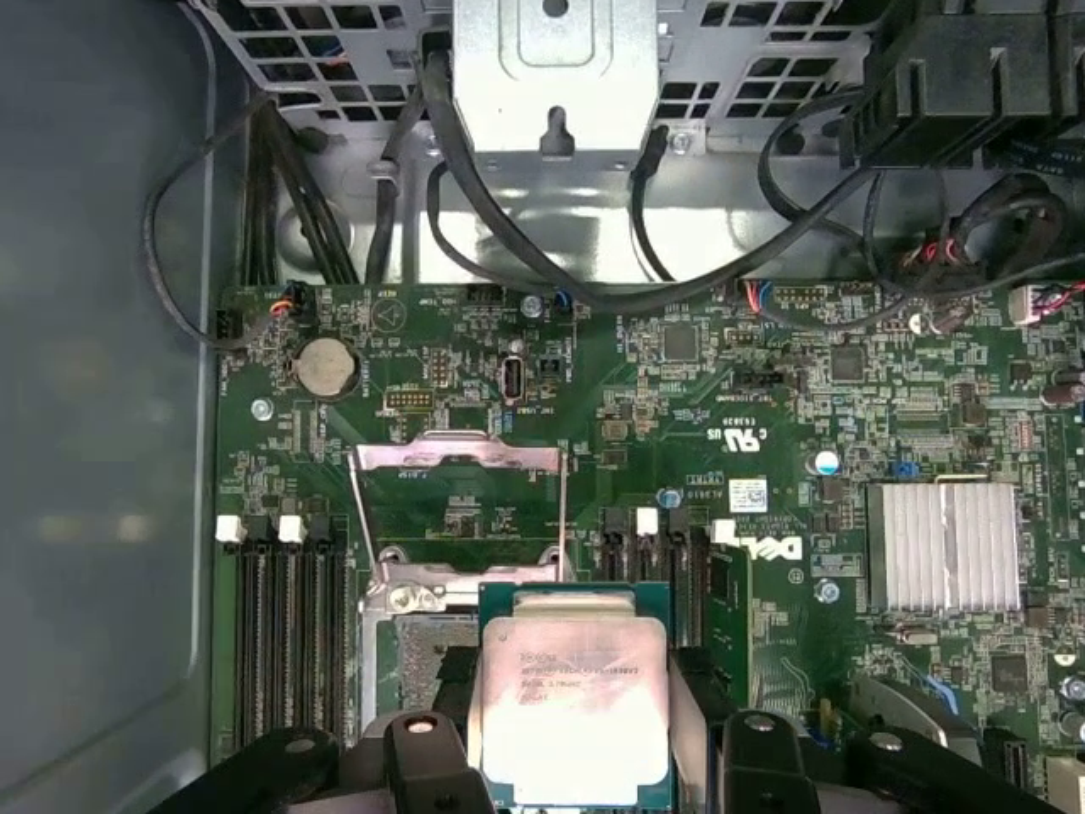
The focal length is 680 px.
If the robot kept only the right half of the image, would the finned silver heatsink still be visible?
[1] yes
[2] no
[1] yes
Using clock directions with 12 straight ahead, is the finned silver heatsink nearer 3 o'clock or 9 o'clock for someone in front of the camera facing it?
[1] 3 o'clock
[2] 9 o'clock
[2] 9 o'clock
